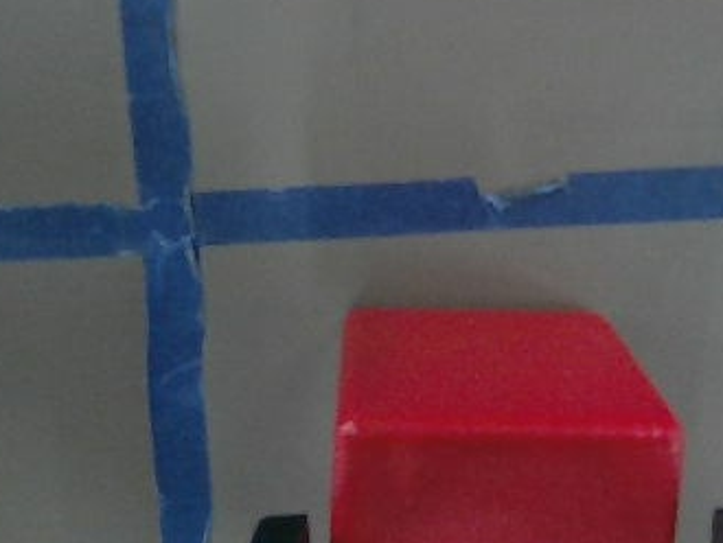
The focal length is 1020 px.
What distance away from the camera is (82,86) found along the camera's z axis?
173mm

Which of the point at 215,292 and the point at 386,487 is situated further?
the point at 215,292

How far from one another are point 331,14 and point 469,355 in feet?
0.202

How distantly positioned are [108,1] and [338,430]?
0.270 ft

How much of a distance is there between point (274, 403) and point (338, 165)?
46 millimetres

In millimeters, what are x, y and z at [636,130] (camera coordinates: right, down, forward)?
(48, -25, 175)

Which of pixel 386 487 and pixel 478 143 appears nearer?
pixel 386 487

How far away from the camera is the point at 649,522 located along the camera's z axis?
0.141m

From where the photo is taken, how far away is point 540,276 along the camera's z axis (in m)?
0.183

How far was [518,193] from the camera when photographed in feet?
0.586

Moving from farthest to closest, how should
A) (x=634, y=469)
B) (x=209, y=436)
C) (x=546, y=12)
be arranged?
1. (x=209, y=436)
2. (x=546, y=12)
3. (x=634, y=469)

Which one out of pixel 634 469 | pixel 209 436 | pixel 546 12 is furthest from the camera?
pixel 209 436

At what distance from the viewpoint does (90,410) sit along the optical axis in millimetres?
190

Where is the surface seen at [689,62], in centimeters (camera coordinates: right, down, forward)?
(5.7, -3.6, 17.2)

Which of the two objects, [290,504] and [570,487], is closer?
[570,487]

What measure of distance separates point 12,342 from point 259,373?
0.044m

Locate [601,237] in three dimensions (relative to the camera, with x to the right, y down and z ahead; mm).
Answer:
(43, -6, 181)

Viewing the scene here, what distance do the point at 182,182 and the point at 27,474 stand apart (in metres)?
0.062

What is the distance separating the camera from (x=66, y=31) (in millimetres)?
171

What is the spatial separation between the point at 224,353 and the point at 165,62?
0.174ft

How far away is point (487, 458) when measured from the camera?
13.9 centimetres

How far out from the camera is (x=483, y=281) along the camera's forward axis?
0.183 meters

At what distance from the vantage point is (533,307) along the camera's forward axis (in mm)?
185
